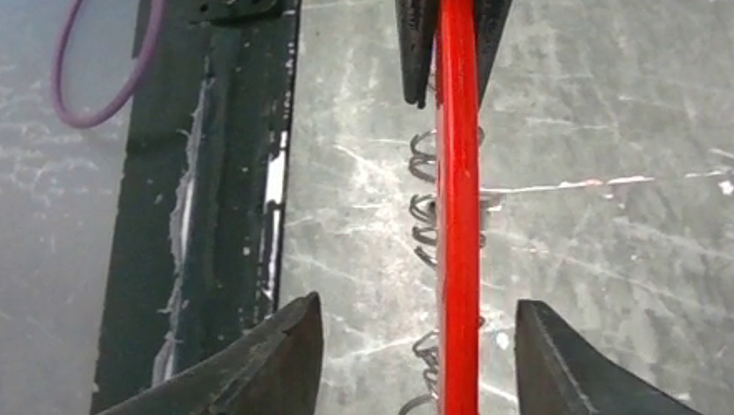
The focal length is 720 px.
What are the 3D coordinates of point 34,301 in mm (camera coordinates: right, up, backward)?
(-216, -62, -494)

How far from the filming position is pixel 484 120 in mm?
422

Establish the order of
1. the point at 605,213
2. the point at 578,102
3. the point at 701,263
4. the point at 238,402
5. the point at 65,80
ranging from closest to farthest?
the point at 238,402
the point at 701,263
the point at 605,213
the point at 578,102
the point at 65,80

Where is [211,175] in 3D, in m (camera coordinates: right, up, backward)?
(-0.098, 0.020, -0.477)

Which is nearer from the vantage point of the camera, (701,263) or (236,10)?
(701,263)

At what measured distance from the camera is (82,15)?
0.564 m

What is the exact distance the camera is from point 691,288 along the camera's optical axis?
350mm

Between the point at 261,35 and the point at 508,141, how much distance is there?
19.3 centimetres

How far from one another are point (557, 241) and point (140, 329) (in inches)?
10.15

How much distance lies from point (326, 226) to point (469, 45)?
0.308 metres

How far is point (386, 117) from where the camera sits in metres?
0.447

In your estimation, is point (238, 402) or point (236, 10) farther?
point (236, 10)

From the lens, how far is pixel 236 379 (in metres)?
0.101

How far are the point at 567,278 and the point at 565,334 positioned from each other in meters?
0.271

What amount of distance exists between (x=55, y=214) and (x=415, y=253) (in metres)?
0.258

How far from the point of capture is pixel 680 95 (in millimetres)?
384

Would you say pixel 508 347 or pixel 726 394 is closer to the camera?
pixel 726 394

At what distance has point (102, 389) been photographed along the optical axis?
45.3 cm

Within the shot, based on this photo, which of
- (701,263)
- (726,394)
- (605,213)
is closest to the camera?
(726,394)

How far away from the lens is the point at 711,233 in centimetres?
35.5

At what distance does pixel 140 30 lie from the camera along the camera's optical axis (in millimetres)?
538

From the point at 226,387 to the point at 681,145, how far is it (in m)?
0.340

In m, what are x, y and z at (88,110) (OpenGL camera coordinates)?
(-0.193, 0.068, -0.531)
